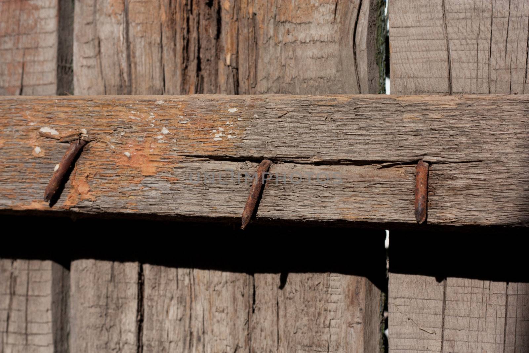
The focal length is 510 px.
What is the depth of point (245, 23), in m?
0.255
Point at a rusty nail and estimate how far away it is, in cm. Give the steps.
Position in the image: (255, 191)
Edges: (242, 228), (266, 159)
Span in pixels = sqrt((266 - 242)^2 + (228 - 159)^2) = 73 px
Physical span ≈ 3.2 cm
Distance = focal length * physical span / span in pixels = 510 * 3.2 / 73 = 22.4 cm
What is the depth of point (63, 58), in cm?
27.3
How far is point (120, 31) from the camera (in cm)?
26.3
